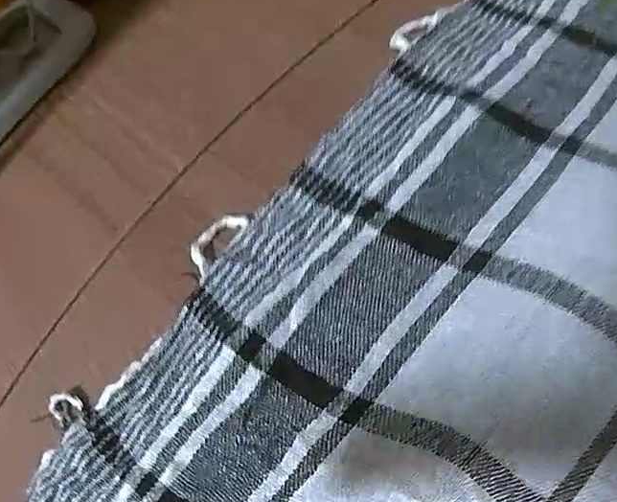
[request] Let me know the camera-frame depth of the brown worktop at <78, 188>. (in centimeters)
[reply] 23.8 centimeters
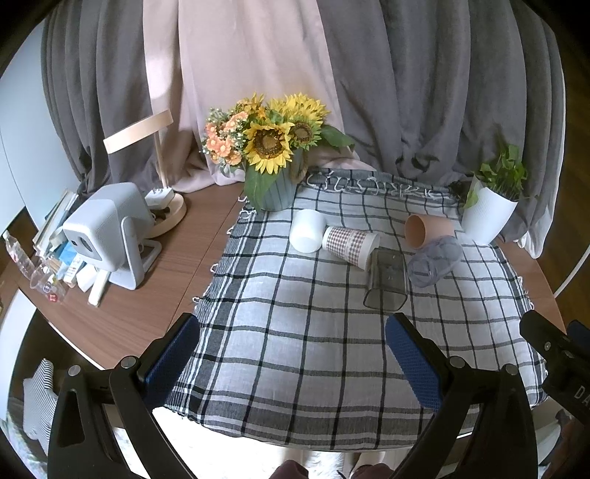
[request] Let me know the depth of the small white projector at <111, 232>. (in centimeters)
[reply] 30.0 centimeters
